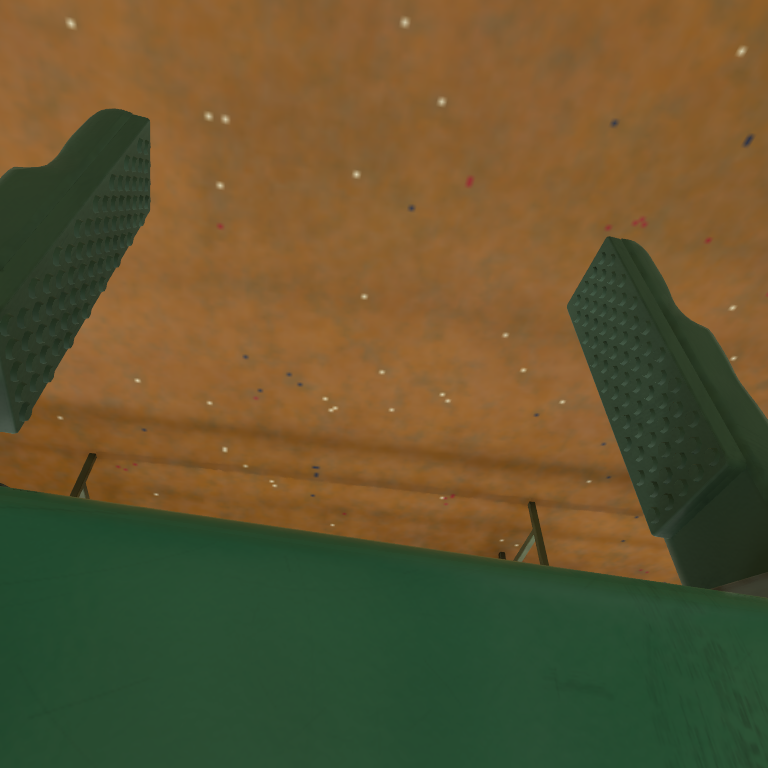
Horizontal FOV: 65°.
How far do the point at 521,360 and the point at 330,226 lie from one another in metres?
0.66

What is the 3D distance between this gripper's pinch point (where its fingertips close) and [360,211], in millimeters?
1285

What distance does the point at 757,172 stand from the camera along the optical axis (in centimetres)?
131.3

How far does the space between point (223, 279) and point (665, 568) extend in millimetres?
2090

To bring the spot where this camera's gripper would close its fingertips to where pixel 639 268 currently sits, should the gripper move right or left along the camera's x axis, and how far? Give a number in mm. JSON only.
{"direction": "right", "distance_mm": 57}

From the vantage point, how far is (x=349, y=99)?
1208mm

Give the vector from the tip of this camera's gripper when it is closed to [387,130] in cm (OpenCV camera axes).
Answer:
(0.8, -49.0, 110.9)

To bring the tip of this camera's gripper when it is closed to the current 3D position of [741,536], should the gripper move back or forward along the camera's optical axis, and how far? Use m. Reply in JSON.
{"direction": "back", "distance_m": 0.049}

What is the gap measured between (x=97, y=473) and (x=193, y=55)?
1414 mm

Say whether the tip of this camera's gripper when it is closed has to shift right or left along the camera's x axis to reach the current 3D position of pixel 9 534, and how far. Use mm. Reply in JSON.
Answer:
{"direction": "left", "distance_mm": 27}

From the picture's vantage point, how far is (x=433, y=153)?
4.211 ft

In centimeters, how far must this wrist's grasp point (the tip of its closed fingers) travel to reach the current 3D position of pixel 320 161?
124.3

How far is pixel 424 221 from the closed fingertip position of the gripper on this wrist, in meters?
1.30

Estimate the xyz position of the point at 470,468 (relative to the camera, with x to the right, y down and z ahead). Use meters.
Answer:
(0.290, 0.283, 2.014)

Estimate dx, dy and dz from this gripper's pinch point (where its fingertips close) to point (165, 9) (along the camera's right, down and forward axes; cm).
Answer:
(-39.9, -64.8, 95.9)

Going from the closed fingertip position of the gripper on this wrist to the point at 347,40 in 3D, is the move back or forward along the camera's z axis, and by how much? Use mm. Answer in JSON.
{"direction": "forward", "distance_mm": 994}

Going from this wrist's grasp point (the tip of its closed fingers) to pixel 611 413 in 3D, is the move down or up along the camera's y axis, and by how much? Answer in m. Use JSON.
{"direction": "down", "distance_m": 0.044}

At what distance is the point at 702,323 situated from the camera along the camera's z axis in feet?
5.24

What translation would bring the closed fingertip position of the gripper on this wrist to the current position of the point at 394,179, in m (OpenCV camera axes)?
(0.023, -0.412, 1.182)

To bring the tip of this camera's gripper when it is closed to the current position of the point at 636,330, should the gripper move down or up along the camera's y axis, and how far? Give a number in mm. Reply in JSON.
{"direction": "down", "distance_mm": 27}
